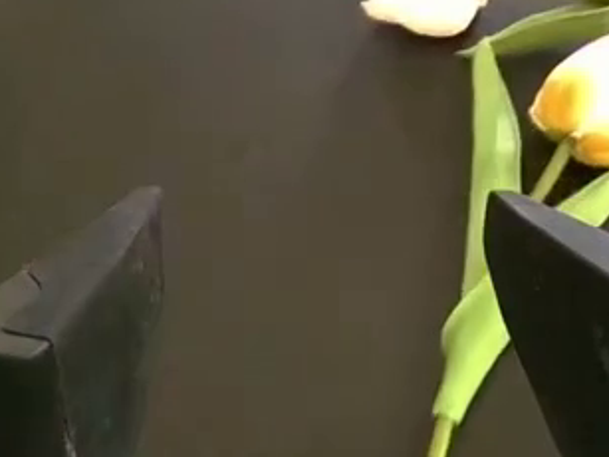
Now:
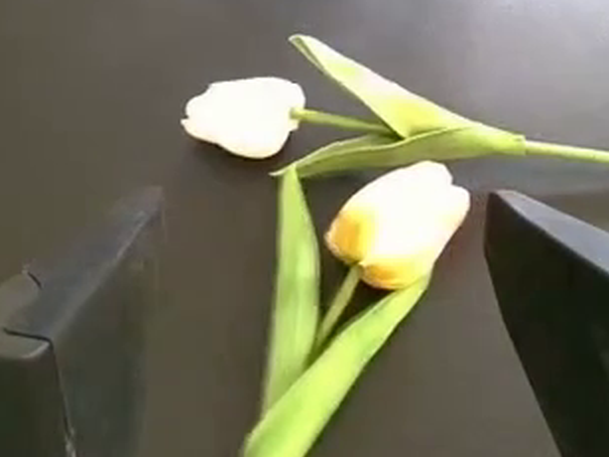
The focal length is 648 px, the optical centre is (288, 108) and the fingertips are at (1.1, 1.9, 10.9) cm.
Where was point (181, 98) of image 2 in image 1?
out of view
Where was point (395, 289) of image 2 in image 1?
out of view
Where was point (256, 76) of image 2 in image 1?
out of view
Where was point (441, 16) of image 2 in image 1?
out of view
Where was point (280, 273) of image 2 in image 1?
[476, 154]
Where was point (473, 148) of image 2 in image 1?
out of view
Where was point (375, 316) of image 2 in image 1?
[587, 201]
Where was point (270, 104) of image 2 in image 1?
out of view
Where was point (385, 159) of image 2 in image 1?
[597, 27]
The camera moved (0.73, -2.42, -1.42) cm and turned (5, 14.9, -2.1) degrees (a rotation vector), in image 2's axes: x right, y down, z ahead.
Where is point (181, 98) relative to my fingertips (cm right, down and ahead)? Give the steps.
In image 1: out of view, so can't triangulate
Depth: about 29.2 cm
Right of the camera = (x - centre x) * depth / focal length = (181 - 288) * 29.2 / 648 = -4.8 cm
Down from the camera = (y - centre y) * depth / focal length = (98 - 108) * 29.2 / 648 = -0.5 cm
Offset = (right, down, depth) - fingertips = (-4.8, -0.5, 29.2) - (1.1, 1.9, 10.9) = (-5.9, -2.4, 18.3) cm
Between the fingers? no
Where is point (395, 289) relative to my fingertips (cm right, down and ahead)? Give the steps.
In image 1: out of view, so can't triangulate
Depth: about 22.0 cm
Right of the camera = (x - centre x) * depth / focal length = (395 - 288) * 22.0 / 648 = 3.6 cm
Down from the camera = (y - centre y) * depth / focal length = (289 - 108) * 22.0 / 648 = 6.1 cm
Offset = (right, down, depth) - fingertips = (3.6, 6.1, 22.0) - (1.1, 1.9, 10.9) = (2.5, 4.2, 11.1) cm
Between the fingers? no
